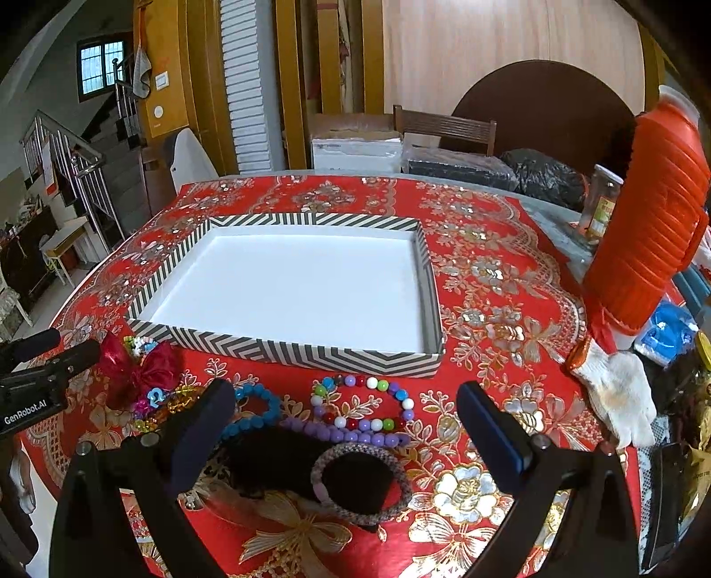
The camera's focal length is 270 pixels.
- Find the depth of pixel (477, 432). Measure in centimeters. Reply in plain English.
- Relative to the camera, pixel (477, 432) sits at a depth of 8.3 cm.
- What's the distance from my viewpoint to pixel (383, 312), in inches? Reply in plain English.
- Looking through the camera, pixel (383, 312) is about 10.9 in away.
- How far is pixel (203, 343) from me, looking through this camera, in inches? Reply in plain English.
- In camera coordinates, pixel (203, 343) has a depth of 9.0 in.
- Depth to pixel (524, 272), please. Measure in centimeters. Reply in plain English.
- Measured from the camera, pixel (524, 272) is 32.6 cm away.
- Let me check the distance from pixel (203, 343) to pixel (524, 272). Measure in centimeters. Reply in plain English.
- Pixel (203, 343) and pixel (524, 272) sit about 40.9 cm from each other.
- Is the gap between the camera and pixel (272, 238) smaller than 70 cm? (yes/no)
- Yes
